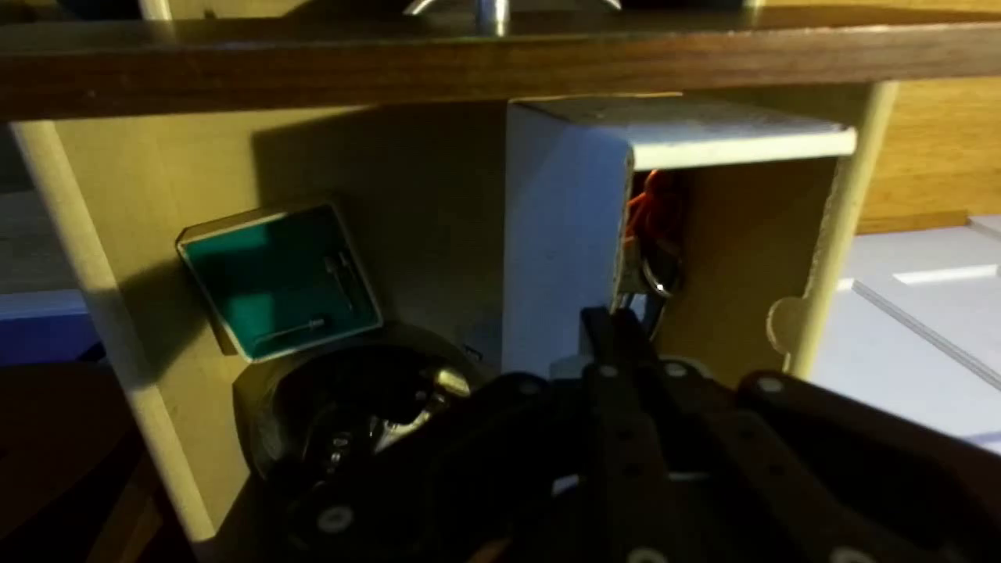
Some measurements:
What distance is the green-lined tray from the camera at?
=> 278 millimetres
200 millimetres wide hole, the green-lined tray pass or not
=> yes
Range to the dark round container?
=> 314 millimetres
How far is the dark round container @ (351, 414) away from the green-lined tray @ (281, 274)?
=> 88 millimetres
